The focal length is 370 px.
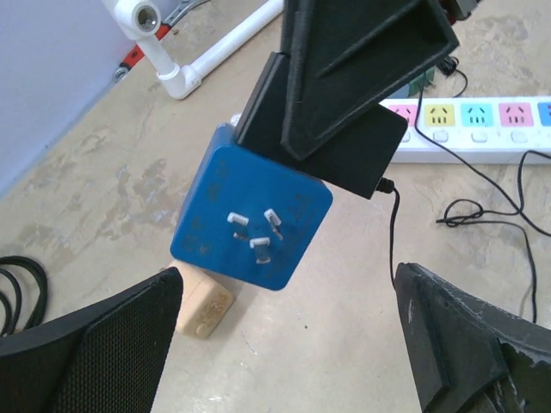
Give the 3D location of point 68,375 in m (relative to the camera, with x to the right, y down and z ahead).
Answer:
(-0.041, 0.034, 0.077)

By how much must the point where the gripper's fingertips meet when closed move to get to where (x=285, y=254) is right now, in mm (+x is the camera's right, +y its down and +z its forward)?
(-3, -3, 31)

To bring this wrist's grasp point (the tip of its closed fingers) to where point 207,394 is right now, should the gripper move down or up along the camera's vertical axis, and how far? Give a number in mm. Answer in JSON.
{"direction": "down", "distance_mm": 158}

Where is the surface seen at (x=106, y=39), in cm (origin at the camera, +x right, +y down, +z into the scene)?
(-27.3, -27.2, 63.0)

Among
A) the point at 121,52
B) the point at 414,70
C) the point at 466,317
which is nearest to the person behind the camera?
the point at 466,317

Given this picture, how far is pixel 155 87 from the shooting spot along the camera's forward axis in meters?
0.603

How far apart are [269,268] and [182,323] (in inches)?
7.89

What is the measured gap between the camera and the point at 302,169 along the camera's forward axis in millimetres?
172

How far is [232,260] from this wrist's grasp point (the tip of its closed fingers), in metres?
0.039

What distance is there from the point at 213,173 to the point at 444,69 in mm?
434

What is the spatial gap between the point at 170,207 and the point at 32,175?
0.243 meters

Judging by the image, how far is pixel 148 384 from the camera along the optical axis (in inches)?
4.57

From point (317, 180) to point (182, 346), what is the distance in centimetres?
29.8

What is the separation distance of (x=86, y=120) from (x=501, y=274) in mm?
610

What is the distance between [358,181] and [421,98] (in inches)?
12.14

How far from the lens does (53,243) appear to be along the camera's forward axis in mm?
502

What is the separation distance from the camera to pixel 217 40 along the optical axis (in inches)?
24.52

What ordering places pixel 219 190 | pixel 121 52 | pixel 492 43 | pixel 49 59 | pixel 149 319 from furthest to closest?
pixel 121 52 → pixel 49 59 → pixel 492 43 → pixel 219 190 → pixel 149 319

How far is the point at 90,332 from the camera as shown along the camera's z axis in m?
0.086

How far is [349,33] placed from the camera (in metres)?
0.144

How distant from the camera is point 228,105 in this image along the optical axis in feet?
1.792

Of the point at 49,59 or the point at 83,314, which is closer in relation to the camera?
the point at 83,314

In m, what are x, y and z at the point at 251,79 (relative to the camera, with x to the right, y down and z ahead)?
(-0.034, -0.190, 0.560)

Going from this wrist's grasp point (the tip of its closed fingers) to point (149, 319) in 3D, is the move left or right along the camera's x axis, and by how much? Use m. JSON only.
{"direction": "left", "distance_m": 0.046}

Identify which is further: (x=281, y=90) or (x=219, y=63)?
(x=219, y=63)

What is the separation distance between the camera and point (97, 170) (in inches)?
21.47

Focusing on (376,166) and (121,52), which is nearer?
(376,166)
